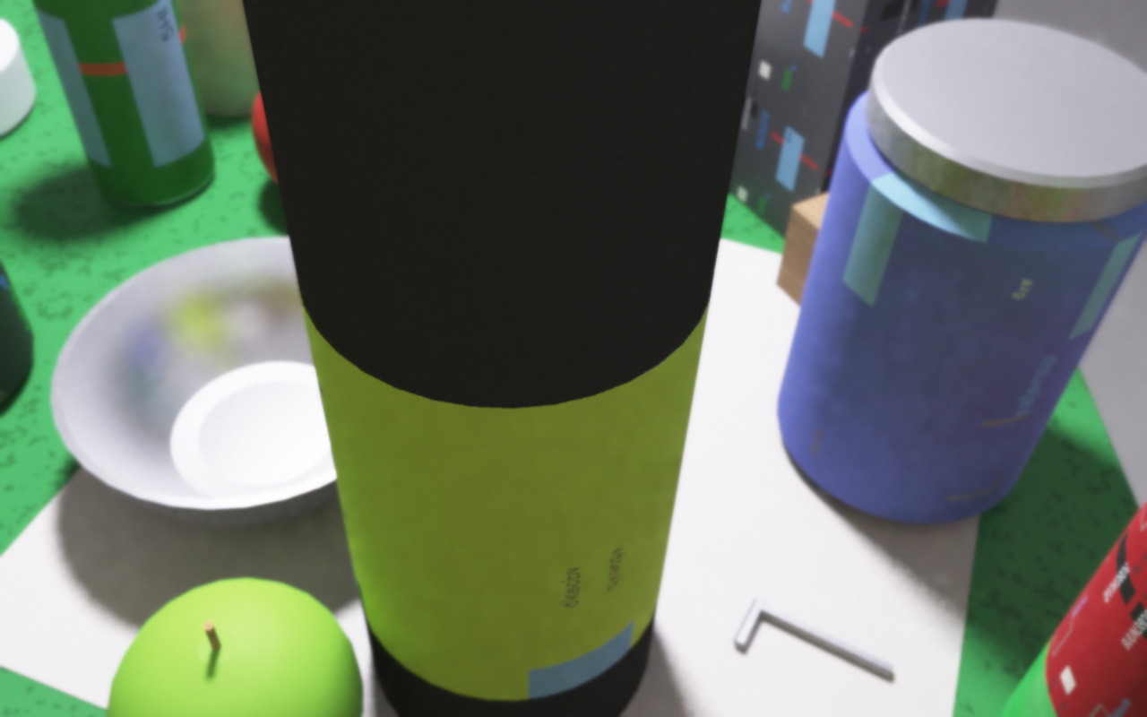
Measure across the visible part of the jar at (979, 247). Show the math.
Real size: about 16.2 cm
Edges: (909, 522), (1036, 25)
Size in the image = sqrt((1036 - 909)^2 + (522 - 25)^2) = 513 px
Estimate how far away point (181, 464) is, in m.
0.377
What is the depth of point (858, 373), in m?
0.337
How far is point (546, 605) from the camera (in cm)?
25.2
